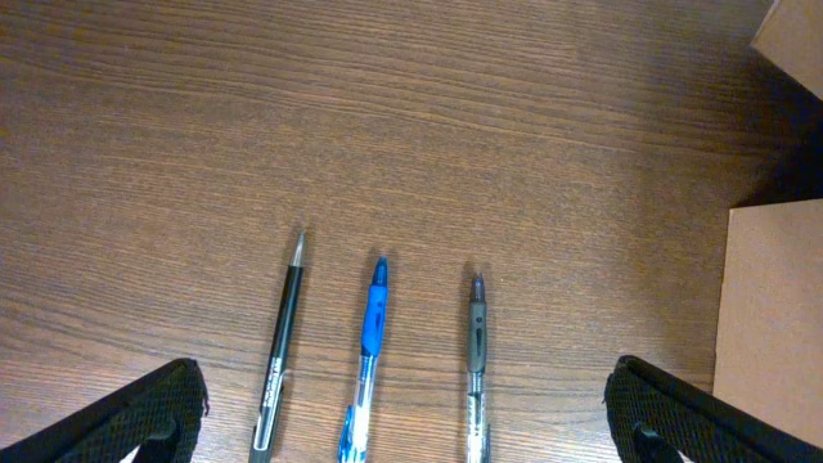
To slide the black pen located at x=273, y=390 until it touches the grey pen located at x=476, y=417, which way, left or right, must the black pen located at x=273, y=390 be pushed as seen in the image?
right
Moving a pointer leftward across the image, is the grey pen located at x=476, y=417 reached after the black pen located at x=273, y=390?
no
